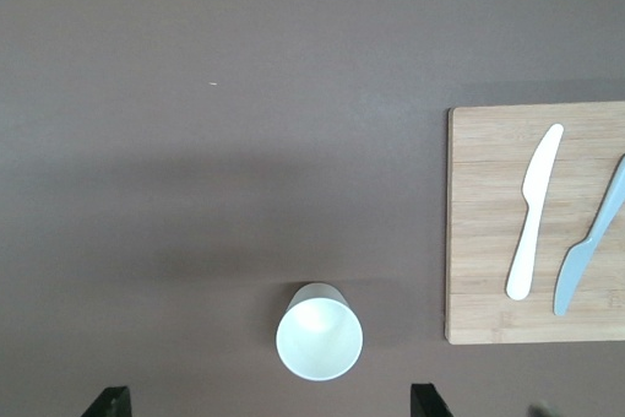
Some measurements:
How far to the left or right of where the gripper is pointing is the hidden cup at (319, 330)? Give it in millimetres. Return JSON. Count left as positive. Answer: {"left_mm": -31}
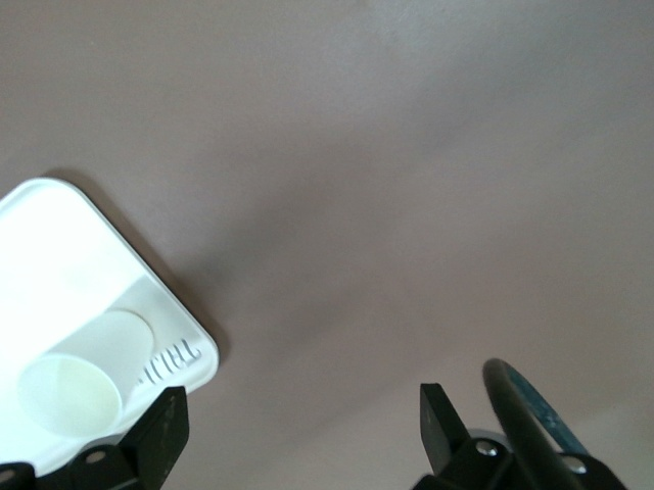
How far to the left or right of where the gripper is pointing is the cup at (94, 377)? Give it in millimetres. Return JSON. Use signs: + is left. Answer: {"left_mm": 162}
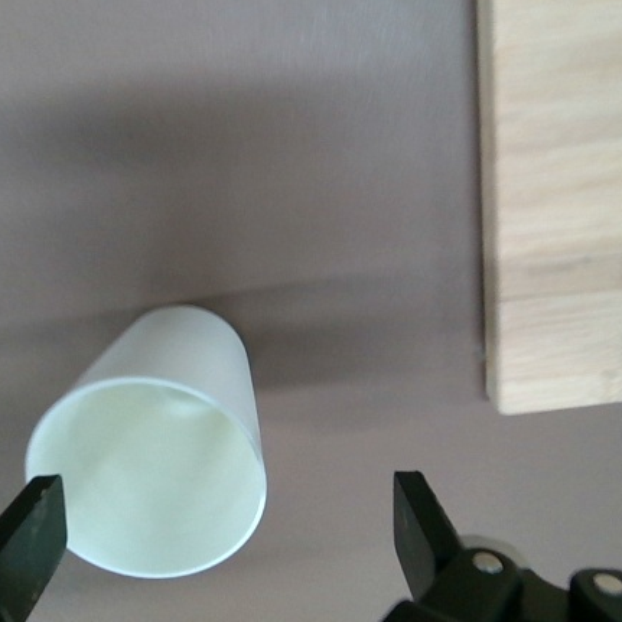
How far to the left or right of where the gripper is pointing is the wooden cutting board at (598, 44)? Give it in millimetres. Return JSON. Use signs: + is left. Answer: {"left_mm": -126}
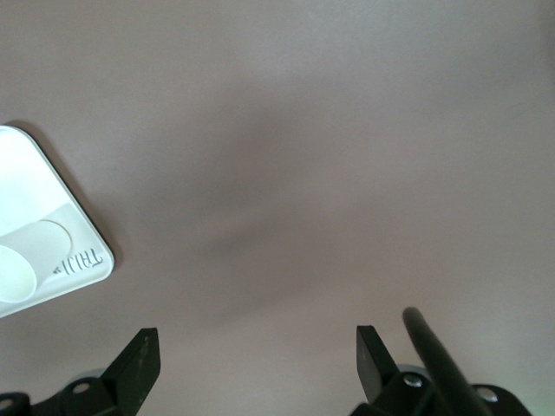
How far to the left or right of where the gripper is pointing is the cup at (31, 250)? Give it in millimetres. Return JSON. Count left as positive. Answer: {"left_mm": 264}
